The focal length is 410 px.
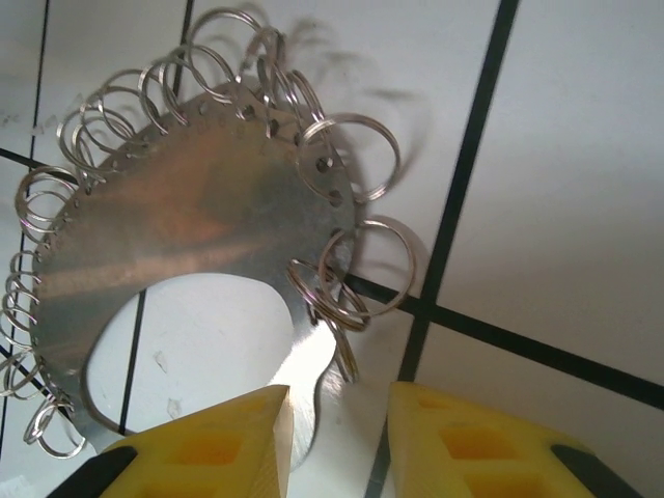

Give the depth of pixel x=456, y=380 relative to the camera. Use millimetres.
It's 87 mm away.
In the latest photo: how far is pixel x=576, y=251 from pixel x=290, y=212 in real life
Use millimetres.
Somewhere around 66 mm.
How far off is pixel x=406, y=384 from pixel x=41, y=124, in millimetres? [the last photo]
It's about 198 mm.
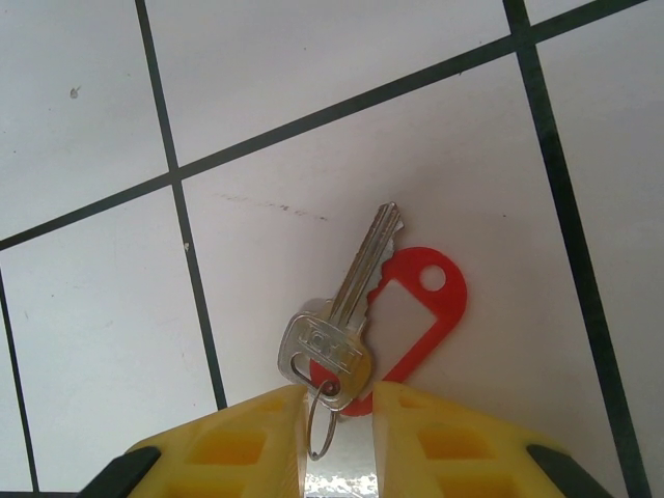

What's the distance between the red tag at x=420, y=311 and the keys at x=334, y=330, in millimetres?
The distance is about 22 mm.
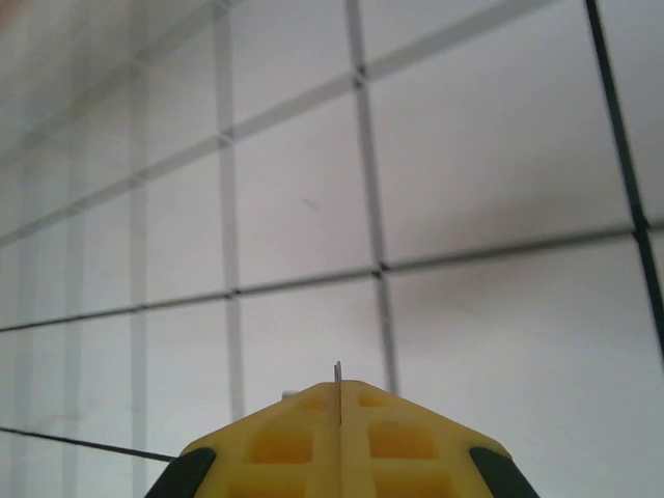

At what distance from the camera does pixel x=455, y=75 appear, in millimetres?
It's roughly 180 mm from the lens.
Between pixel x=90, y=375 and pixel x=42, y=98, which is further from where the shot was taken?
Pixel x=42, y=98 is the farther one.
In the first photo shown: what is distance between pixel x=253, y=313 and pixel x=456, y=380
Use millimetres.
I'd say 58 mm.
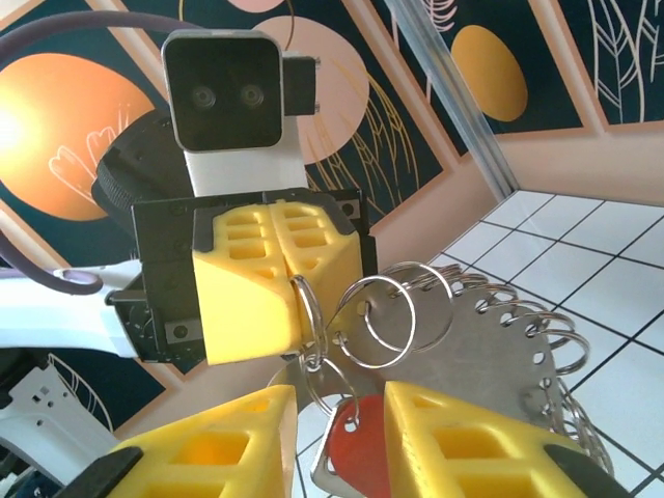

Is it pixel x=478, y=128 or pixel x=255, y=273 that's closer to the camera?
That's pixel x=255, y=273.
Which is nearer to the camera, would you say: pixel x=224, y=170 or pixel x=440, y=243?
Pretty sure it's pixel x=224, y=170.
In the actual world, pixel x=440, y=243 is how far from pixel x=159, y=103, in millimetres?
Somewhere around 592 mm.
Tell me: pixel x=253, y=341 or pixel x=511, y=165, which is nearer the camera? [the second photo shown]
The closer one is pixel x=511, y=165.
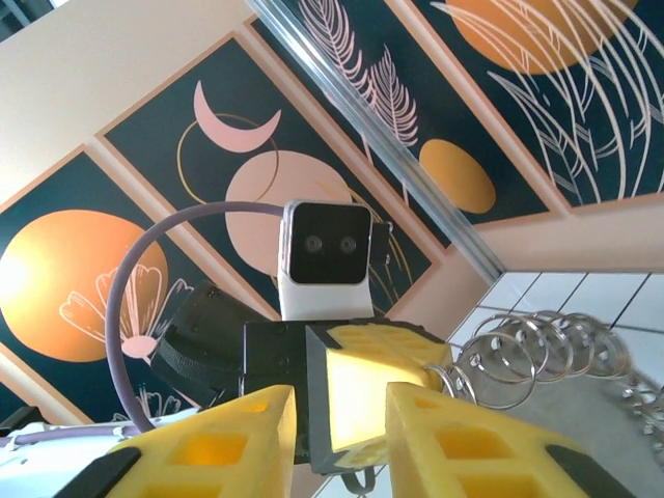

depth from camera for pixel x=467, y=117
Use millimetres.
The depth is 650 mm.
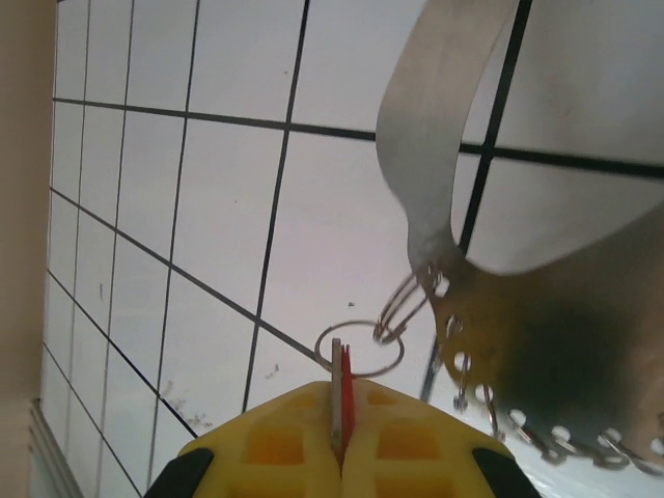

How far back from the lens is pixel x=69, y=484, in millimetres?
Maybe 460 mm.
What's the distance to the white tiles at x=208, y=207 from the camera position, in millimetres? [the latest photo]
Somewhere near 246 mm.
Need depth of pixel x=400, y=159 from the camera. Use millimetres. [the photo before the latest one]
Looks like 849 mm.
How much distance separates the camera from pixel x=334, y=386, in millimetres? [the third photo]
About 86 mm.
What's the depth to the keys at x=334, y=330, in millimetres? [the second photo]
Around 104 mm.
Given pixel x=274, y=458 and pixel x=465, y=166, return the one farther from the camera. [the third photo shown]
Pixel x=465, y=166 sits farther back.
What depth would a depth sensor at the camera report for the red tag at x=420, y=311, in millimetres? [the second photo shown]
Maybe 97 mm.
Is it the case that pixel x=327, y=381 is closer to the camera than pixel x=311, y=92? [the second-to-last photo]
yep
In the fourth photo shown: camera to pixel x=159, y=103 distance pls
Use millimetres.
Approximately 679 mm.
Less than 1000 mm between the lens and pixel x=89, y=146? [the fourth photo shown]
yep
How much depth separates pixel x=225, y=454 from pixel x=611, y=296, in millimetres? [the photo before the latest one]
About 514 mm further away.
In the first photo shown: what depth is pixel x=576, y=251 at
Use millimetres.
It's 75 mm away.
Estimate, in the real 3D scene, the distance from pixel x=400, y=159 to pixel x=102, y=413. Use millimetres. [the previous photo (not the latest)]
Close to 727 mm.
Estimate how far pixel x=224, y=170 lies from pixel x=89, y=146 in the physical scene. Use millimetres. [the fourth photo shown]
I get 627 mm.
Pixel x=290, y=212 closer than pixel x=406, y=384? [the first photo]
nope
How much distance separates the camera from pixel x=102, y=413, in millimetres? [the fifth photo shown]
It's roughly 695 mm from the lens.
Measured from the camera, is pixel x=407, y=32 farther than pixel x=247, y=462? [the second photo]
yep
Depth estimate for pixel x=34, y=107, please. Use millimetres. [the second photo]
The depth is 152 mm.
